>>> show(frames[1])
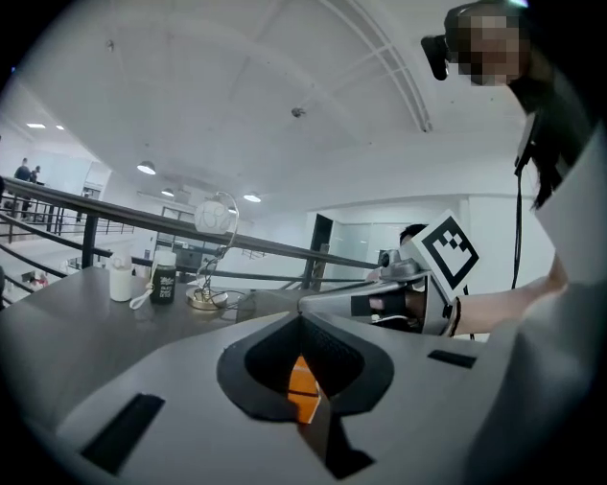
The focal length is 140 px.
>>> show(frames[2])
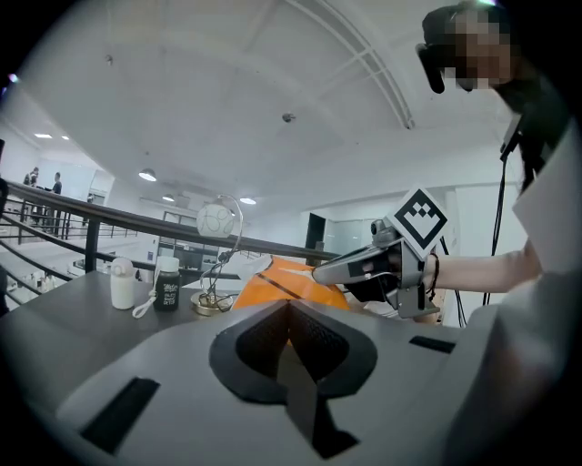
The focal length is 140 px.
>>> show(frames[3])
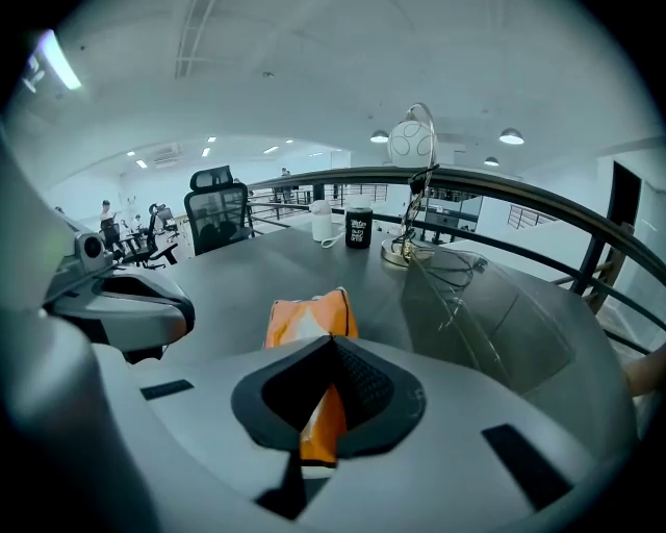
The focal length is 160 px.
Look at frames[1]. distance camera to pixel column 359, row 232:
4.57 m
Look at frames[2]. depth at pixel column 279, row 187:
4.68 m
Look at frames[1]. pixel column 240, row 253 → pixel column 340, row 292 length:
5.47 m
